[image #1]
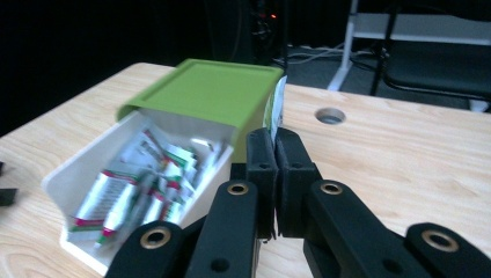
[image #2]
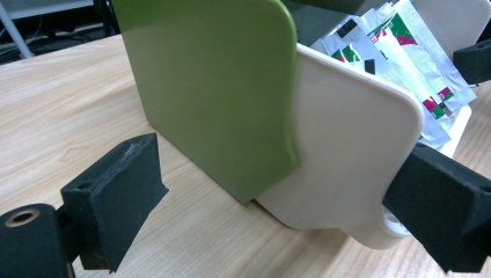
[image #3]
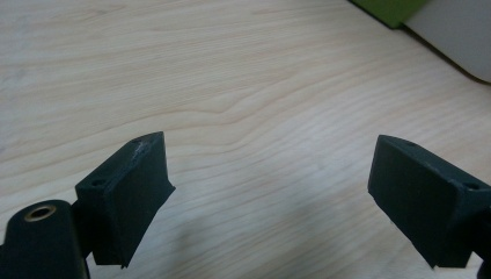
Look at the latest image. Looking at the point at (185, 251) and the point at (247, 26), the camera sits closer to the point at (185, 251).
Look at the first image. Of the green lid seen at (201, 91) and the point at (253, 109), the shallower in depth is the point at (253, 109).
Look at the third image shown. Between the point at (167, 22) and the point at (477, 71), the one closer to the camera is the point at (477, 71).
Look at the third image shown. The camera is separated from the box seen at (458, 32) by 182 millimetres.
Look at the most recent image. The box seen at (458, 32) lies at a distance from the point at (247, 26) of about 159 millimetres.
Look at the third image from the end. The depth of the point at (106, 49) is 1261 millimetres.
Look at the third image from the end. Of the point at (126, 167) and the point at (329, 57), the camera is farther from the point at (329, 57).
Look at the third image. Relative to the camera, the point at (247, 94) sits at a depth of 167 millimetres.
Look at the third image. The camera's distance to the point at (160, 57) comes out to 189 millimetres.
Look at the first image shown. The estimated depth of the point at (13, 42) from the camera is 940 millimetres.
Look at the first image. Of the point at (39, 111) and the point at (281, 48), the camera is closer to the point at (39, 111).
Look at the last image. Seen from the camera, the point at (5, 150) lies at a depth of 136 millimetres.
